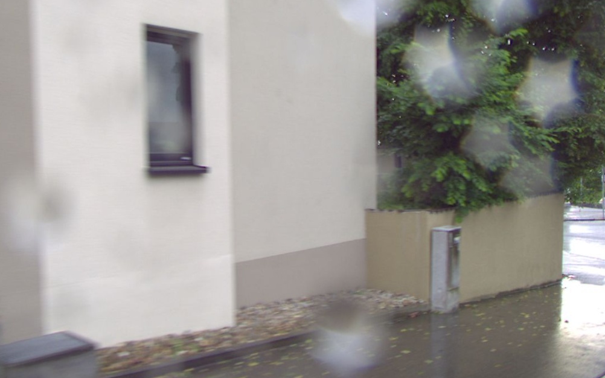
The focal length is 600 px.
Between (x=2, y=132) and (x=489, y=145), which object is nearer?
(x=2, y=132)

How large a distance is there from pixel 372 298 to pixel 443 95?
2767mm

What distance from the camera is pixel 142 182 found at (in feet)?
16.7

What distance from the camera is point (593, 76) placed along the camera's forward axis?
37.5ft

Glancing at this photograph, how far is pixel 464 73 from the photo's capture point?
27.6 feet

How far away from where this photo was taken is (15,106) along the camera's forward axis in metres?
4.11

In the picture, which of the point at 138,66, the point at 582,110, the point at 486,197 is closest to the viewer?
the point at 138,66

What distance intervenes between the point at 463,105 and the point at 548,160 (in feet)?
11.2

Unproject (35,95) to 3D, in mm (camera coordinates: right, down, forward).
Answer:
(-1985, -678, 4243)

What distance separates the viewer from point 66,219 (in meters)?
4.47

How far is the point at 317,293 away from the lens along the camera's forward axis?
7940mm

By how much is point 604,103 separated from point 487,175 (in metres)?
4.24

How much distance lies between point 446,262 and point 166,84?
4454mm

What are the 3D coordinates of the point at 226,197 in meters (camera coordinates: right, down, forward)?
(-0.85, 0.09, 6.64)

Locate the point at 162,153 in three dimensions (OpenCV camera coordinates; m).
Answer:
(-1.29, -0.32, 5.38)

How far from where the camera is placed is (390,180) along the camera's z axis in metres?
9.72

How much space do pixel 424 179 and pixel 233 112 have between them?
3463mm

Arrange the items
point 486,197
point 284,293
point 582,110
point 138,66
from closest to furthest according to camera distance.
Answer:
point 138,66
point 284,293
point 486,197
point 582,110

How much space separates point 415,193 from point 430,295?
8.59 feet

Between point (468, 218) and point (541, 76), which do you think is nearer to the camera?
point (468, 218)

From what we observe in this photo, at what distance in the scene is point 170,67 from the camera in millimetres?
5887

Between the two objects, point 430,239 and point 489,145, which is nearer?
point 430,239

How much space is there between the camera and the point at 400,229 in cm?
861
